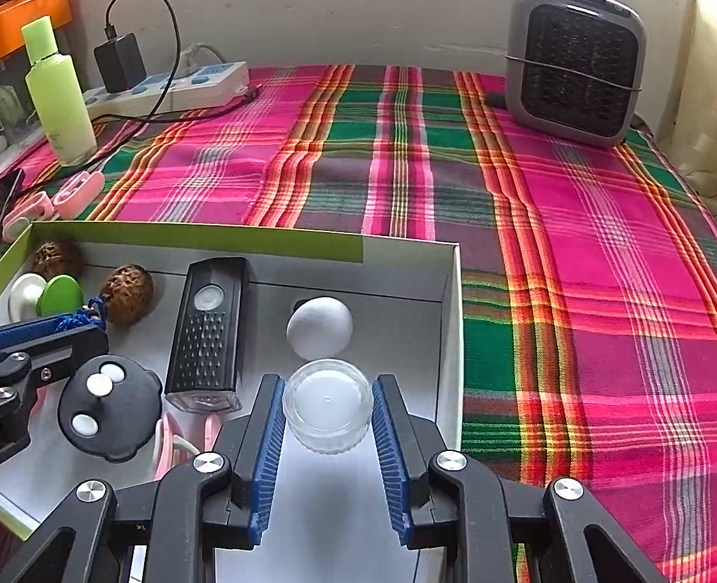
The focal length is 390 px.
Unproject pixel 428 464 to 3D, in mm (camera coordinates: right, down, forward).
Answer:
(16, 38, 80)

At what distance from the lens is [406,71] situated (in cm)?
38.7

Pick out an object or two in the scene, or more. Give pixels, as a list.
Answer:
- clear jar [327,404]

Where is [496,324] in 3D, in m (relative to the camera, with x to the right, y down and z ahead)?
(0.062, 0.015, 0.167)

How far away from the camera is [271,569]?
0.102 metres

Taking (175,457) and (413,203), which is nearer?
(175,457)

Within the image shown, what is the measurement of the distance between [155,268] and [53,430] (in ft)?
0.322

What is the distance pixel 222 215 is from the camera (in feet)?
0.718

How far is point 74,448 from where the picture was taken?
0.406 feet

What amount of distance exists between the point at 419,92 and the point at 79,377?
1.183ft

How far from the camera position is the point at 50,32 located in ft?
0.672

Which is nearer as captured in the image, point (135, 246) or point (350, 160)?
point (135, 246)

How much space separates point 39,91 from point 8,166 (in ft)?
0.599

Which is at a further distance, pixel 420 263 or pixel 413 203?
pixel 413 203

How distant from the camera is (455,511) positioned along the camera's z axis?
0.227 ft

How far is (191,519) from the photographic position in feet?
0.191

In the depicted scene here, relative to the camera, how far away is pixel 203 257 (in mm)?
172

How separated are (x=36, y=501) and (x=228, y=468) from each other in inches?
4.80
